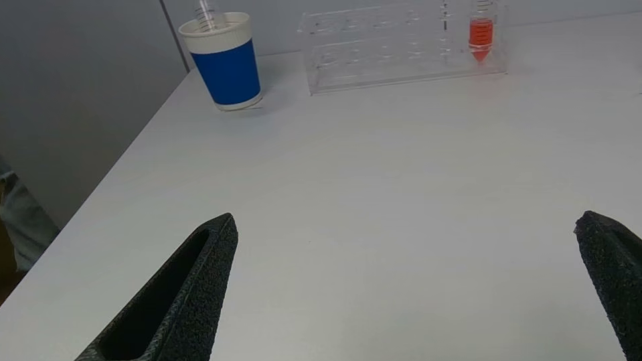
Question: The blue-and-white paper cup — how wide is it in reality?
Answer: ~6.5 cm

